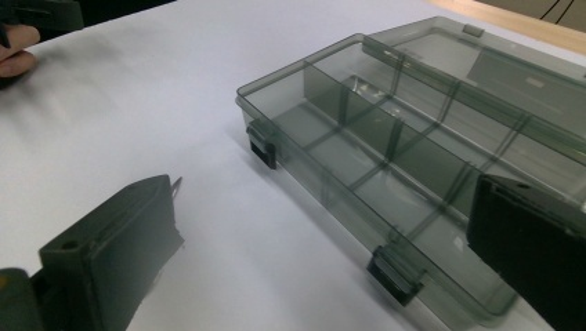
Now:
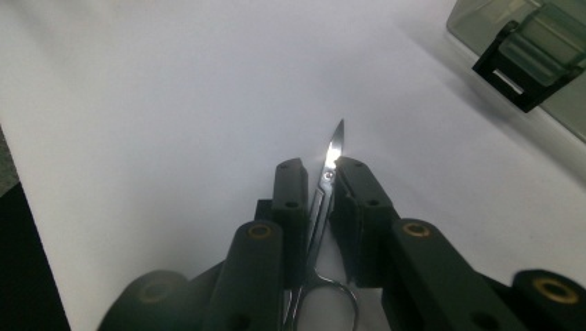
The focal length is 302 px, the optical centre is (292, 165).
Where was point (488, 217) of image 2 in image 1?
[244, 221]
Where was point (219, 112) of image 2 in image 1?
[114, 174]
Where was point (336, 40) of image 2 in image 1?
[190, 137]
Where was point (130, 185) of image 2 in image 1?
[48, 213]
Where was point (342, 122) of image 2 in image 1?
[180, 177]
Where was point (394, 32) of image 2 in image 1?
[222, 133]
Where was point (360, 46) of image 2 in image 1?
[201, 140]
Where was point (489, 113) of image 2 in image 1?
[259, 171]
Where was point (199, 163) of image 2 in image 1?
[94, 200]
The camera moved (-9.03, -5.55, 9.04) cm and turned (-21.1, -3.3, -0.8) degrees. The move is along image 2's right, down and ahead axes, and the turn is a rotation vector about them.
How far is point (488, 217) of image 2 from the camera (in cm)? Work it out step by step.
In image 1: (244, 221)
Lens distortion: small
Corrected for the turn = (244, 221) rotated by (21.1, 3.3, 0.8) degrees = (262, 108)
Parallax in x = 262 - 488 = -226 px
Pixels from centre = 262 - 292 = -30 px
Depth = (focal length * move right - pixels from centre * move ahead) / parallax = (302 * (-9.03) - (-30) * 9.04) / (-226) = (-2727.06 - (-271.2)) / (-226) = -2455.86 / (-226) = 10.9 cm
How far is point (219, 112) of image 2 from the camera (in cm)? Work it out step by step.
In image 1: (114, 174)
Lens distortion: small
Corrected for the turn = (114, 174) rotated by (21.1, 3.3, 0.8) degrees = (128, 58)
Parallax in x = 128 - 219 = -91 px
Pixels from centre = 128 - 292 = -164 px
Depth = (focal length * move right - pixels from centre * move ahead) / parallax = (302 * (-9.03) - (-164) * 9.04) / (-91) = (-2727.06 - (-1482.56)) / (-91) = -1244.5 / (-91) = 13.7 cm
